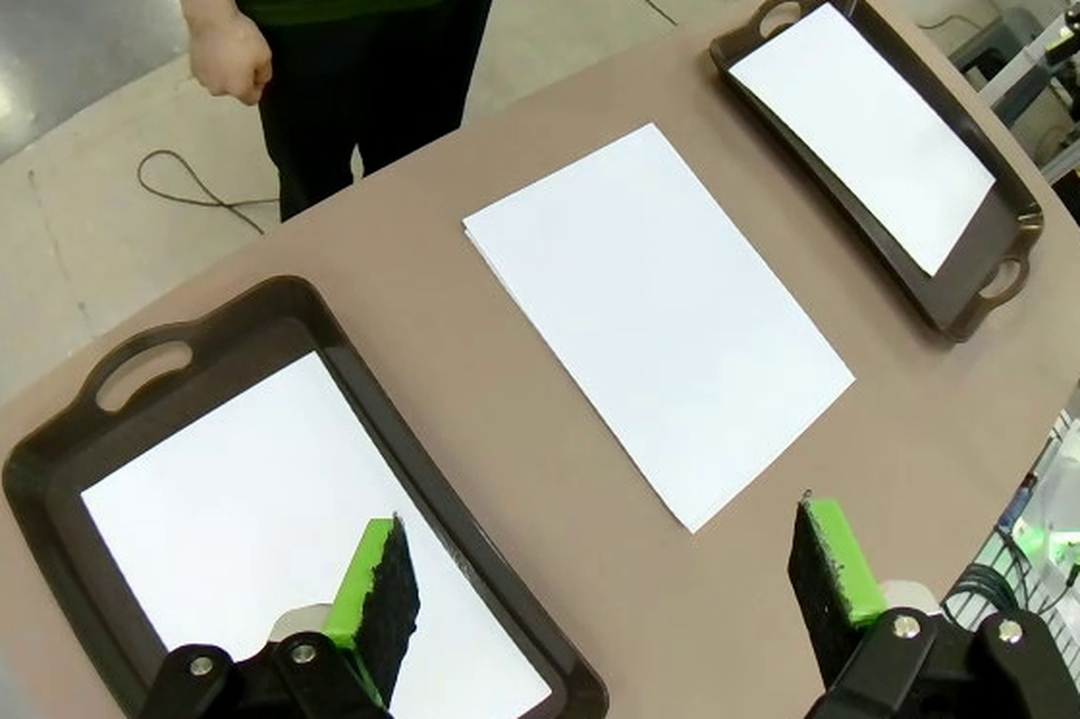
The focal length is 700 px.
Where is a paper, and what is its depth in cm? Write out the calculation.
Position in the image: (672, 324)
Edge pixels: (554, 173), (774, 459)
Size in pixels = sqrt((774 - 554)**2 + (459 - 173)**2) = 361 px
True size ~ 30.2 cm
Depth = focal length * true size / size in pixels = 700 * 30.2 / 361 = 58.6 cm
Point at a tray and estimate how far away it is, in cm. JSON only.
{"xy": [984, 270], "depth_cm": 66.5}
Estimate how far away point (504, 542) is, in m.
0.474
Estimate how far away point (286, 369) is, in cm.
47.6
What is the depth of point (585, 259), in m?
0.567
